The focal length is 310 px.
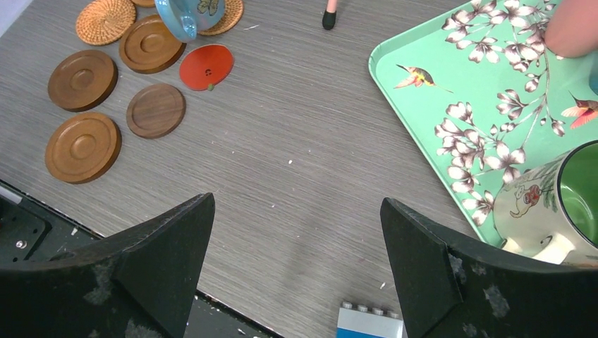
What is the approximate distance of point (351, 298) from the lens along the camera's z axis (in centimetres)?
34.1

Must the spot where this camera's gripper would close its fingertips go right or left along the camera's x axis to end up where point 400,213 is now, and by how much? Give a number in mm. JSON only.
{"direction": "right", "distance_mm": 43}

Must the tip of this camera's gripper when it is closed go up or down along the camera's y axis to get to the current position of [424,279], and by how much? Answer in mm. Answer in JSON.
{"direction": "down", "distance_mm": 18}

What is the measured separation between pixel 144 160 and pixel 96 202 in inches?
3.31

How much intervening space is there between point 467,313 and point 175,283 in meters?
0.091

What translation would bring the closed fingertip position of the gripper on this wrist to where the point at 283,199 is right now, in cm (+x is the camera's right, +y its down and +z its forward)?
(-1.9, 2.1, 23.7)

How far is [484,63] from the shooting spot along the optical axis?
0.413 meters

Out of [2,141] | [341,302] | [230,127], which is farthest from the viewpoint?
[2,141]

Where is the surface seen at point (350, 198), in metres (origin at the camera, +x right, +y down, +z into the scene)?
(0.061, 0.036, 0.377)

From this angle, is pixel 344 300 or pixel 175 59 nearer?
pixel 344 300

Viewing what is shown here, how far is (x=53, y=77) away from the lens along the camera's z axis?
1.578 ft

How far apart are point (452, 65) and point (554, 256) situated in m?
0.275

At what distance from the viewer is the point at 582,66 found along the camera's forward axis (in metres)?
0.395

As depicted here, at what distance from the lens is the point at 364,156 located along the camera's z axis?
0.393 m

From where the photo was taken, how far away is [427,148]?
384 mm

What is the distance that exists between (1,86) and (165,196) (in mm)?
371

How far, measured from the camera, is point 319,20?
1.549 feet

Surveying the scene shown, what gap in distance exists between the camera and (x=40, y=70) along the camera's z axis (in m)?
0.503

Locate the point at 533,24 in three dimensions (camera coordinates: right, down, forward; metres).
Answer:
(0.327, -0.204, 0.423)

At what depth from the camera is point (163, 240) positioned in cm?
9.7

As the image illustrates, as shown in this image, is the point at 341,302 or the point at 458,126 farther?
the point at 458,126

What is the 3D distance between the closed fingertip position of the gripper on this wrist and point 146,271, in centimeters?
7.6

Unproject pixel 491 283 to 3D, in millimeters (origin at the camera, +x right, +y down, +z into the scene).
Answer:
(40, 24, 64)

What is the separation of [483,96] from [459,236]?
0.377 metres

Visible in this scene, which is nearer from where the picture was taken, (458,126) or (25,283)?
(25,283)

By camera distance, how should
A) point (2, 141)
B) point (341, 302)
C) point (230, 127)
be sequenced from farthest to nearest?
point (2, 141) > point (230, 127) > point (341, 302)

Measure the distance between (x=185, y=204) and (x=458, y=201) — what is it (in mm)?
317
